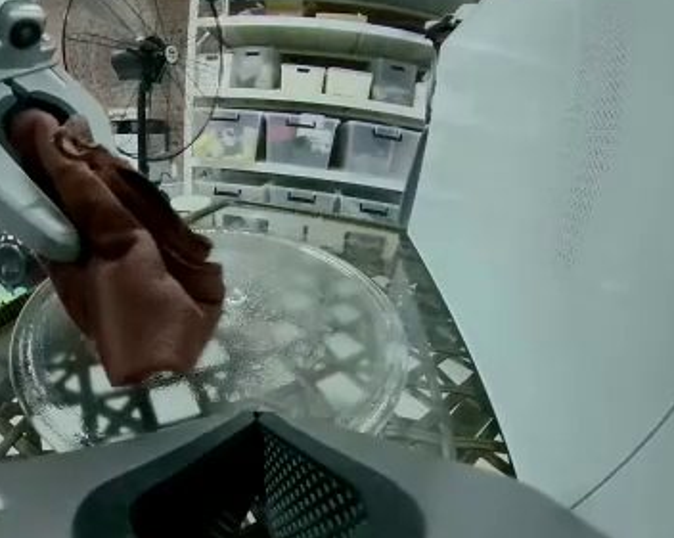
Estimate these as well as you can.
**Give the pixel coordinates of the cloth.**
(131, 269)

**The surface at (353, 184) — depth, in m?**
1.81 m

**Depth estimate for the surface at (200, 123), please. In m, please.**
1.45 m

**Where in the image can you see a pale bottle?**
Not found

